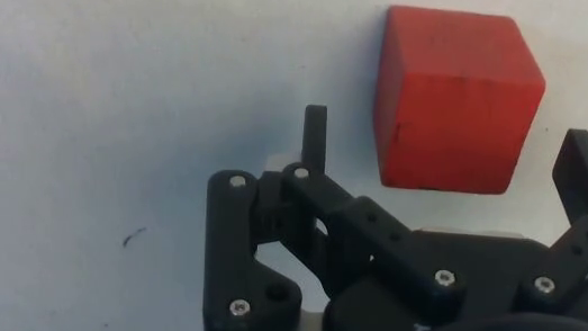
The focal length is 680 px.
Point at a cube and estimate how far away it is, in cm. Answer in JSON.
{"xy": [455, 97], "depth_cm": 22.8}
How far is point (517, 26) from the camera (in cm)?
26.8
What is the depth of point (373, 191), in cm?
31.8
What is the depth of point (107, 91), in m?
0.274
